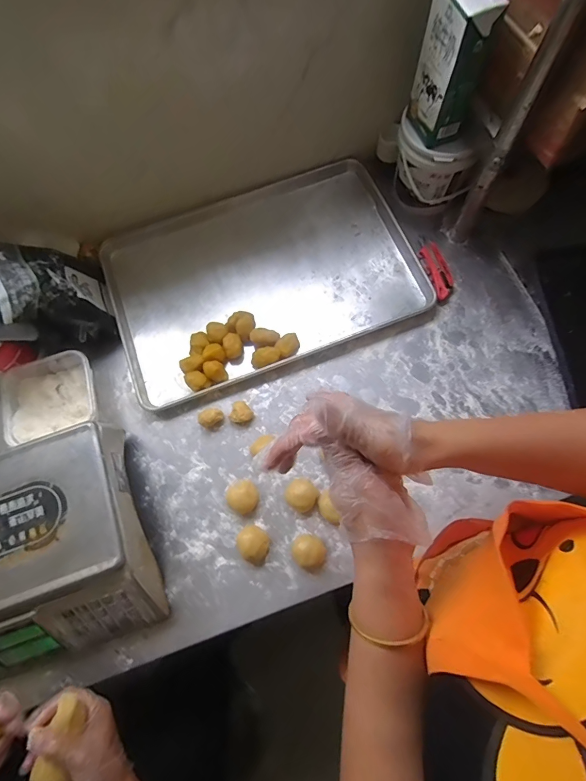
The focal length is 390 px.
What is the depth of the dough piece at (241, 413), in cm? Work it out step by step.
Endpoints: (228, 416), (254, 416)
Physical size ≈ 4.8 cm
Apparent size = 254 - 228 = 26 px
Distance = focal length · physical size / apparent size = 390 · 4.8 / 26 = 72.0 cm
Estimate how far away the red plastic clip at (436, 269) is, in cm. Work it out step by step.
Endpoints: (426, 244), (448, 298)
Physical size ≈ 12.1 cm
Apparent size = √((448 - 426)² + (298 - 244)²) = 58 px
Distance = focal length · physical size / apparent size = 390 · 12.1 / 58 = 81.4 cm
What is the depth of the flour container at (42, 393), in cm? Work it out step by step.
Endpoints: (0, 413), (93, 381)
Physical size ≈ 18.6 cm
Apparent size = √((93 - 0)² + (413 - 381)²) = 98 px
Distance = focal length · physical size / apparent size = 390 · 18.6 / 98 = 74.0 cm
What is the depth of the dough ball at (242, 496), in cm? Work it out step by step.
Endpoints: (243, 479), (243, 517)
Physical size ≈ 6.5 cm
Apparent size = 517 - 479 = 38 px
Distance = focal length · physical size / apparent size = 390 · 6.5 / 38 = 66.7 cm
